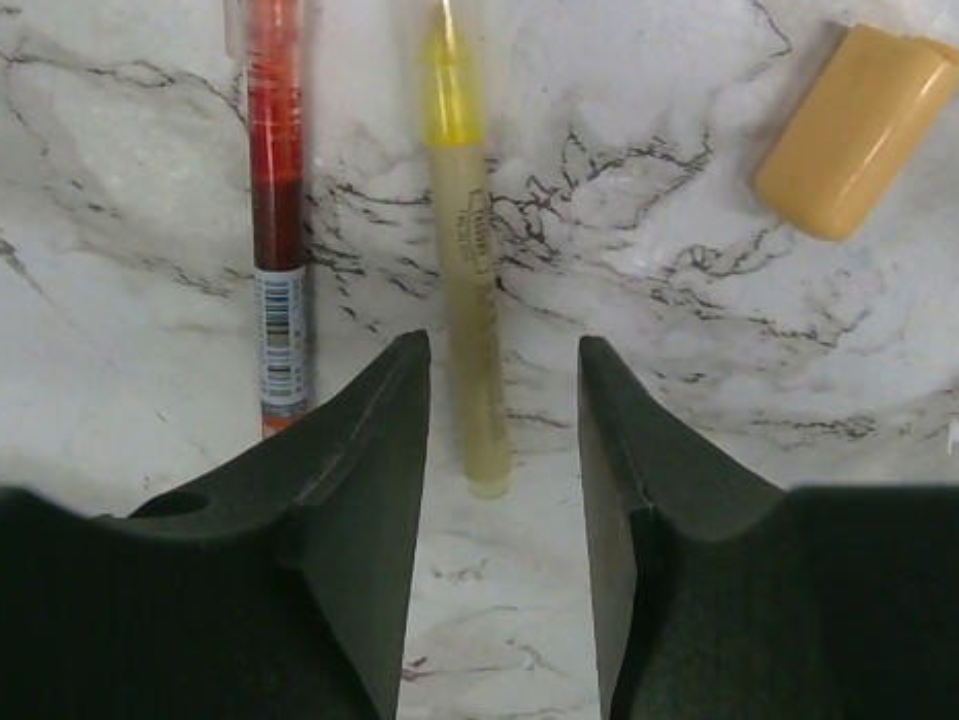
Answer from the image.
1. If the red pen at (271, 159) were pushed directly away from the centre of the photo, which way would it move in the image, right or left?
left
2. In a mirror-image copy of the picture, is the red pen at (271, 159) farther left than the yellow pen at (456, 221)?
no
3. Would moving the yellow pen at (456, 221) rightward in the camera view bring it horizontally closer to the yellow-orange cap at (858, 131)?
yes
